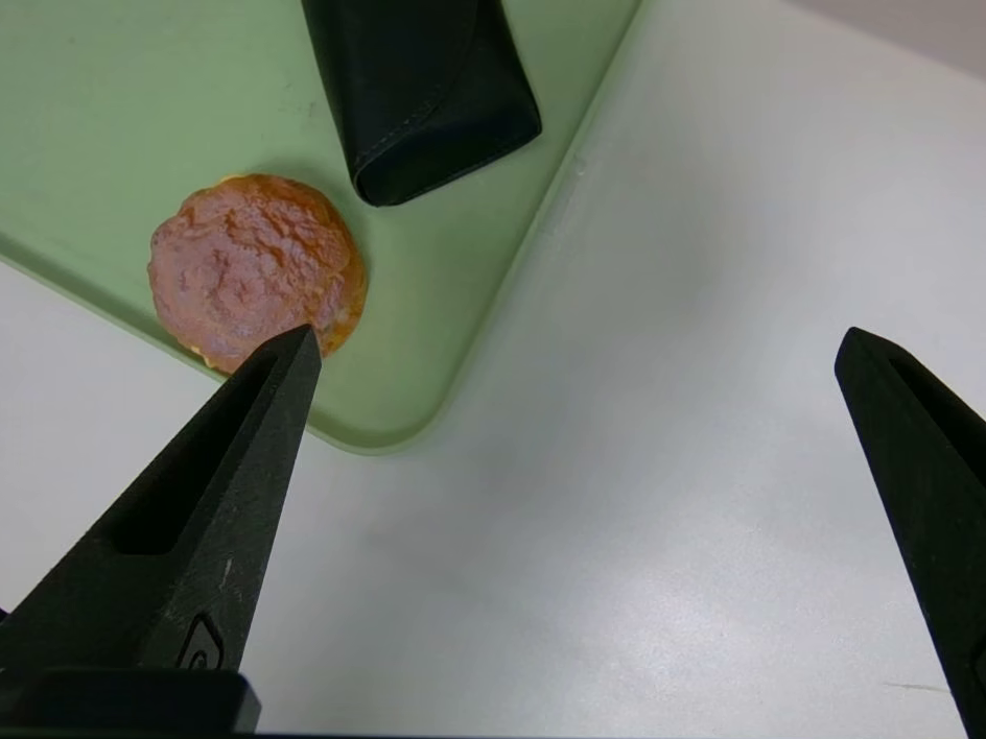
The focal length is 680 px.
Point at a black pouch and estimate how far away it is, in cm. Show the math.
Pixel: (430, 97)
Opposite edges: (330, 108), (516, 53)
Size in pixels = √((516 − 330)² + (108 − 53)²) = 194 px
Actual size ≈ 7.0 cm
Depth = focal length × actual size / size in pixels = 680 × 7.0 / 194 = 24.5 cm
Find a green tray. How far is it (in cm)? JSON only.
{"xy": [49, 113], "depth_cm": 29.2}
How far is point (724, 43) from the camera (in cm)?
25.5
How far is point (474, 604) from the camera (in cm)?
26.6
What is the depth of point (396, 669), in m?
0.27
